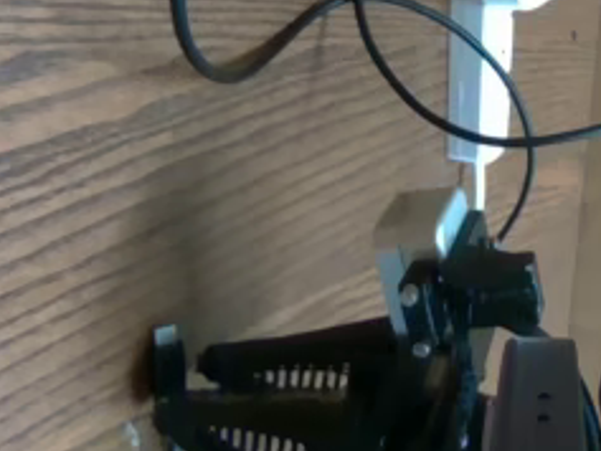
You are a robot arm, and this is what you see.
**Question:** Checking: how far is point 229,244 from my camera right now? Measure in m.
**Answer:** approximately 0.357 metres

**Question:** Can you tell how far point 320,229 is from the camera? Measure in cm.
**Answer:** approximately 41.8 centimetres

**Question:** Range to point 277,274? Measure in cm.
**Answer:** approximately 38.9 centimetres

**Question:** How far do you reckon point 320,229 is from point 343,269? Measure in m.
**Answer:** approximately 0.037 metres

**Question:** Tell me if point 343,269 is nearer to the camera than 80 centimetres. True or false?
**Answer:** true

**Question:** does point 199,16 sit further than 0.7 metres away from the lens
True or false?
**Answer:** false

